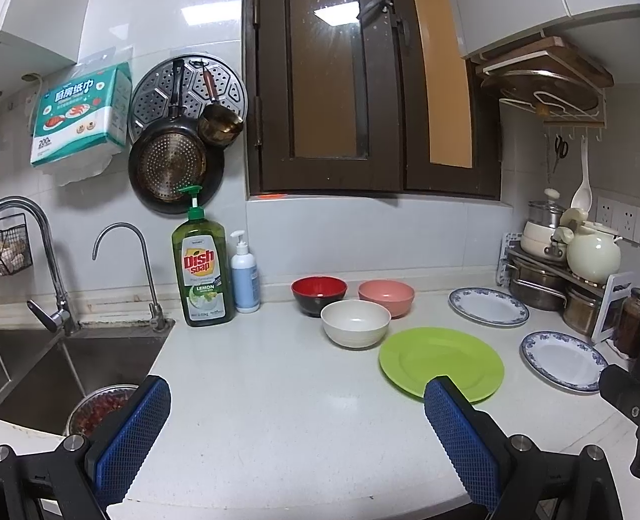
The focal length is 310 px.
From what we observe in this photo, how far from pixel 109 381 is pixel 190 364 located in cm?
34.3

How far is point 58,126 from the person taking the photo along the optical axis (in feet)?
1.411

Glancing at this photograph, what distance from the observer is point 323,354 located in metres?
0.508

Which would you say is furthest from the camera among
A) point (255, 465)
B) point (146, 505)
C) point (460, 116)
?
point (460, 116)

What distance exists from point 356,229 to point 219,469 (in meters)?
0.581

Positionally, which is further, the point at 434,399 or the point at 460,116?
the point at 460,116

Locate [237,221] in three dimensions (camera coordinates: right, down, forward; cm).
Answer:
(-18.4, -8.9, 67.3)

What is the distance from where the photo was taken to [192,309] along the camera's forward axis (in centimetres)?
58.0

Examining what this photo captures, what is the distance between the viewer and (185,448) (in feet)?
0.955

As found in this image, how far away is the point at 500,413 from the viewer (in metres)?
0.341

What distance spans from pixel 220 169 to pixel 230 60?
264 millimetres

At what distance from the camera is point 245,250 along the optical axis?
2.096 ft

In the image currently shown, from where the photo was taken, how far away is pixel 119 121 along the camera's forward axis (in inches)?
19.83

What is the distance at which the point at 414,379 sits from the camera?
16.64 inches

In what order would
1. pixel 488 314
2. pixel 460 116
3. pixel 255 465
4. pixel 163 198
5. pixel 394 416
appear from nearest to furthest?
pixel 255 465, pixel 394 416, pixel 163 198, pixel 488 314, pixel 460 116

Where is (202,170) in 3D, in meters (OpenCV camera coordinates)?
(-0.239, -0.191, 0.590)

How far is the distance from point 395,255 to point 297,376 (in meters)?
0.428

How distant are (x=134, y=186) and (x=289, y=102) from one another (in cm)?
40.8

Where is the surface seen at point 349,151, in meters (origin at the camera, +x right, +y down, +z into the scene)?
(0.075, -0.270, 0.734)

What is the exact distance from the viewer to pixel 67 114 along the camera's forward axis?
17.04 inches

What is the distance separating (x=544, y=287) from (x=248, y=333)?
72.5 cm

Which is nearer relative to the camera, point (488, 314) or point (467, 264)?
point (488, 314)

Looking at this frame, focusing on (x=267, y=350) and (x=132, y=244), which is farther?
(x=132, y=244)
